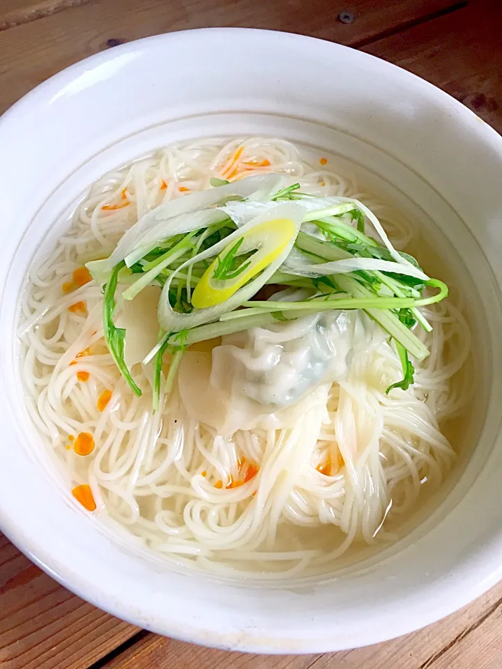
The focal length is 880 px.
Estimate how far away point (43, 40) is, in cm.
35.7
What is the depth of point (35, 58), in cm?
35.1
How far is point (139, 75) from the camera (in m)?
0.297
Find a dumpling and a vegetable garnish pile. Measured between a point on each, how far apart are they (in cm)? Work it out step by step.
Dumpling: pixel (266, 372), depth ≈ 26.4 cm
Vegetable garnish pile: pixel (254, 258), depth ≈ 25.5 cm
Offset in the image plane ≈ 3.4 cm
Depth offset = 26.4 − 25.5 = 0.9 cm
Distance = √(offset in the image plane² + depth offset²) = √(3.4² + 0.9²) = 3.5 cm
